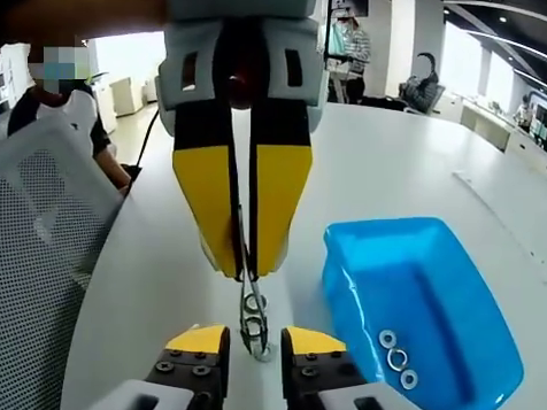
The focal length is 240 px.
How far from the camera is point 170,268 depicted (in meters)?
0.20

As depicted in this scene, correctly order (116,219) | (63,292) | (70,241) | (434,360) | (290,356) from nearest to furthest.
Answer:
(290,356)
(434,360)
(63,292)
(70,241)
(116,219)

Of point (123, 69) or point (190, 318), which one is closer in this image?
point (190, 318)

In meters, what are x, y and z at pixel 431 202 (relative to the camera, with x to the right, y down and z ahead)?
(0.231, -0.007, 0.301)

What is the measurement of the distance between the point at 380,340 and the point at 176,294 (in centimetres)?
16.4

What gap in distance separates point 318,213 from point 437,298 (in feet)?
0.51

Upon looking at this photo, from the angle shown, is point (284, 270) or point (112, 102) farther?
point (112, 102)

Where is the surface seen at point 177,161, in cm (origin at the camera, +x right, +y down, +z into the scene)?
(-3.4, -1.6, 8.0)

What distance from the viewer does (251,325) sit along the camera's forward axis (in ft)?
0.52

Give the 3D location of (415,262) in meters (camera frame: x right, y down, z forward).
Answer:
(0.137, 0.053, 0.200)

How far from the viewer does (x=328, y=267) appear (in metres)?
0.17

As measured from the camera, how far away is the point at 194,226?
243mm

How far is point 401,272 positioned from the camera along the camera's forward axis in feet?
0.65

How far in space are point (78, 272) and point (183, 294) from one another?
131 millimetres

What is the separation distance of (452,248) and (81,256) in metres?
0.36

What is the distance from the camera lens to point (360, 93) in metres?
2.27

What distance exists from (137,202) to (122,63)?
4578 millimetres

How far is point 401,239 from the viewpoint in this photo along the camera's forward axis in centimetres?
18.8

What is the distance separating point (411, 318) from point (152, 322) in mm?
207

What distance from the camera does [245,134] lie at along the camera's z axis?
0.46m

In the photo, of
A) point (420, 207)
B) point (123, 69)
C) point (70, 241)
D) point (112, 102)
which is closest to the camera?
point (70, 241)

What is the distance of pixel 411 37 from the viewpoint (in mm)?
2796

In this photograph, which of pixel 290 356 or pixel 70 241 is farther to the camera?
pixel 70 241
